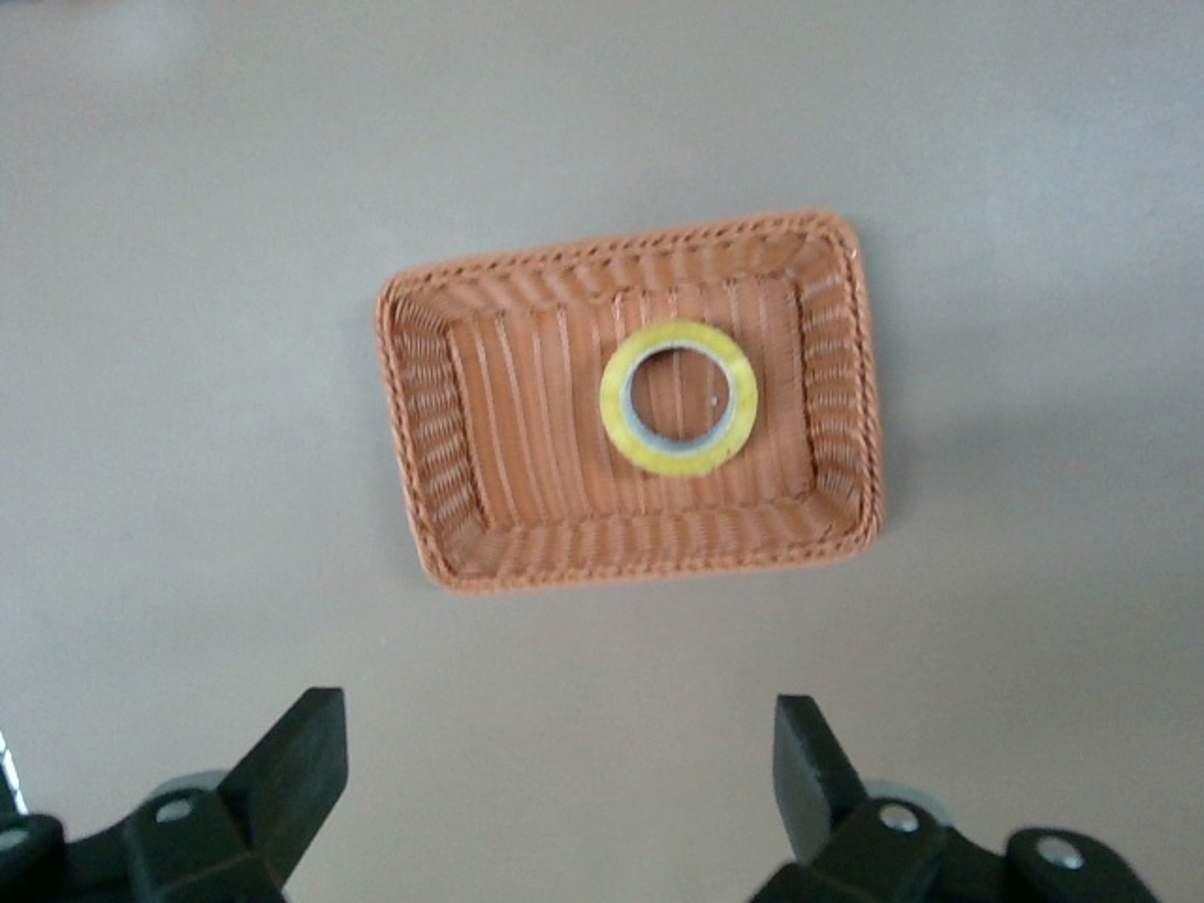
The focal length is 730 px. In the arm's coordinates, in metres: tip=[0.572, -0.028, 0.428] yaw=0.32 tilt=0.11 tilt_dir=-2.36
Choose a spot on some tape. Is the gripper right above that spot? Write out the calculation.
Tape: pixel (663, 456)
Where the gripper would land: (647, 472)
Offset right in the image ~ 0.011 m
Offset up in the image ~ 0.012 m
Image right, in the arm's axes = (cos(yaw), sin(yaw)) = (cos(0.32), sin(0.32)) = (0.949, 0.315)
Image up, in the arm's axes = (-sin(yaw), cos(yaw)) = (-0.315, 0.949)
Move = offset right * image right + offset up * image up = 0.011 * (0.949, 0.315) + 0.012 * (-0.315, 0.949) = (0.007, 0.015) m
Target = tip + move = (0.572, -0.028) + (0.007, 0.015) = (0.579, -0.013) m
Length of the move = sqrt(0.007**2 + 0.015**2) = 0.017 m
Lined up (within 0.02 m)? 0.017 < 0.02, so yes
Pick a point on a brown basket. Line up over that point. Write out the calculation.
Brown basket: pixel (499, 343)
Where the gripper would land: (647, 472)
Offset right in the image ~ -0.118 m
Offset up in the image ~ 0.097 m
Image right, in the arm's axes = (cos(yaw), sin(yaw)) = (cos(0.32), sin(0.32)) = (0.949, 0.315)
Image up, in the arm's axes = (-sin(yaw), cos(yaw)) = (-0.315, 0.949)
Move = offset right * image right + offset up * image up = -0.118 * (0.949, 0.315) + 0.097 * (-0.315, 0.949) = (-0.143, 0.055) m
Target = tip + move = (0.572, -0.028) + (-0.143, 0.055) = (0.429, 0.027) m
Length of the move = sqrt((-0.143)**2 + 0.055**2) = 0.153 m
Lined up already (within 0.02 m)? 0.153 >= 0.02, so no
